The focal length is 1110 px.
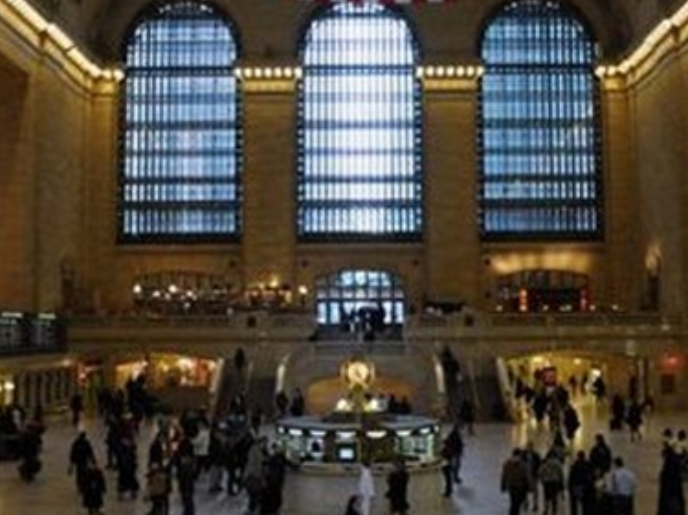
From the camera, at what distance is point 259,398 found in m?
31.6

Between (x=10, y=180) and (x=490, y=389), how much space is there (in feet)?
54.7

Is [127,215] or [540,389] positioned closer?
[540,389]

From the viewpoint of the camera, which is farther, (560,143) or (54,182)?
(560,143)

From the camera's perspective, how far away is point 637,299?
43.9 metres

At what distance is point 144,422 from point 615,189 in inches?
911

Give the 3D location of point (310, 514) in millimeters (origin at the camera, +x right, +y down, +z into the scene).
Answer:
(-478, 3734, 16270)

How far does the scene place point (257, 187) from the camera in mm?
45241

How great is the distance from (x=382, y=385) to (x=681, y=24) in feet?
49.9

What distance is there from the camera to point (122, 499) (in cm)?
1758

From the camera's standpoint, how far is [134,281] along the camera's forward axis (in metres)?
45.8

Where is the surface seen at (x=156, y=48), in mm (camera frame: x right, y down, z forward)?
(-7779, -8717, 46023)

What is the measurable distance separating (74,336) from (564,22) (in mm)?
23830

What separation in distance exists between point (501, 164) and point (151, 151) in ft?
48.0

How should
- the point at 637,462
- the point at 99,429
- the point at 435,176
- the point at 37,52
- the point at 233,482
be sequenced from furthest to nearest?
the point at 435,176 → the point at 37,52 → the point at 99,429 → the point at 637,462 → the point at 233,482

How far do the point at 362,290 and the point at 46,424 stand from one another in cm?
1738

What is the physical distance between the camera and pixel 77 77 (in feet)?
139

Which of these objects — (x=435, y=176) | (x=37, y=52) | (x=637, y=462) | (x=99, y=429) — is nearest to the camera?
(x=637, y=462)

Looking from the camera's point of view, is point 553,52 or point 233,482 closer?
point 233,482

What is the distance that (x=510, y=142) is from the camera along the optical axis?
46.4 m

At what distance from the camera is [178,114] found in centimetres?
4609

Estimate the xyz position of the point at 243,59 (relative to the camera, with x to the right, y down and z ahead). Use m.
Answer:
(-4.12, -8.12, 45.27)

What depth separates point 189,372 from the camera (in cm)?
3876
